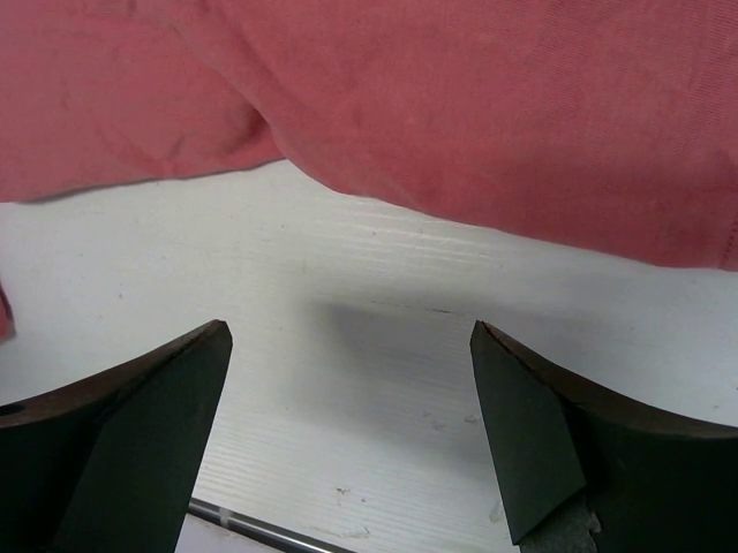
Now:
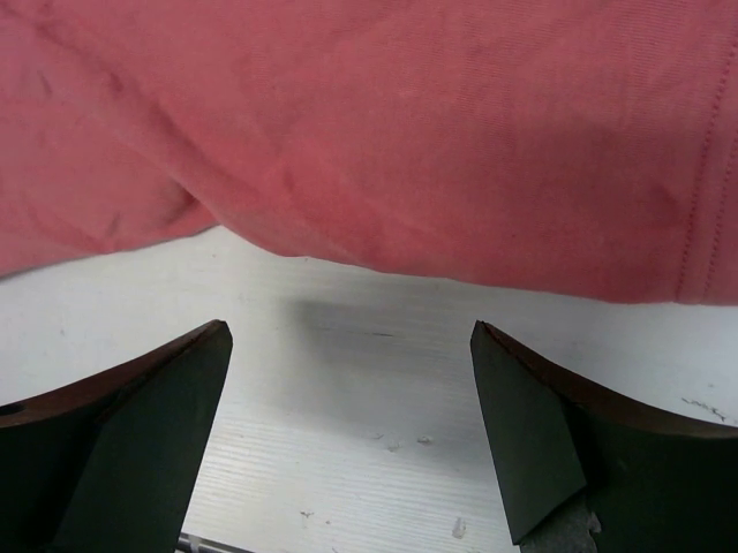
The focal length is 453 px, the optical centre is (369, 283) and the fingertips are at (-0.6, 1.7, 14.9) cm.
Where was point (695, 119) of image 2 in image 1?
out of view
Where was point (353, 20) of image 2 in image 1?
out of view
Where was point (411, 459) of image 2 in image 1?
[456, 438]
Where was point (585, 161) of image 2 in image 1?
[648, 121]
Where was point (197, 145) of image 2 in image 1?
[273, 72]
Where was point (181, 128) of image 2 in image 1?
[260, 54]
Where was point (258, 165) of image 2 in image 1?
[331, 96]
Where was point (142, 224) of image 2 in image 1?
[204, 149]
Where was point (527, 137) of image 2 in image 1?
[594, 93]
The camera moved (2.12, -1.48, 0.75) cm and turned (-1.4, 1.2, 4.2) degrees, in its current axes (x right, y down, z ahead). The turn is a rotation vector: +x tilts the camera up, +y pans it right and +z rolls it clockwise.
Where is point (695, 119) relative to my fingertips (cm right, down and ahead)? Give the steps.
Match in image 1: out of view, so can't triangulate
Depth ≈ 12.0 cm
Right of the camera ≈ 8.8 cm
Down from the camera ≈ -4.4 cm
From the fingertips = (right, down, depth) − fingertips = (8.8, -4.4, 12.0) − (-0.6, 1.7, 14.9) = (9.4, -6.1, -2.9) cm
Would closing now pinch that exact spot? no
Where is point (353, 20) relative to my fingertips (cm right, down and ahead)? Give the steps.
Match in image 1: out of view, so can't triangulate
Depth ≈ 13.4 cm
Right of the camera = (x − centre x) × depth / focal length = (353 − 369) × 13.4 / 453 = -0.5 cm
Down from the camera = (y − centre y) × depth / focal length = (20 − 283) × 13.4 / 453 = -7.8 cm
From the fingertips = (right, down, depth) − fingertips = (-0.5, -7.8, 13.4) − (-0.6, 1.7, 14.9) = (0.1, -9.5, -1.5) cm
Would closing now pinch that exact spot? no
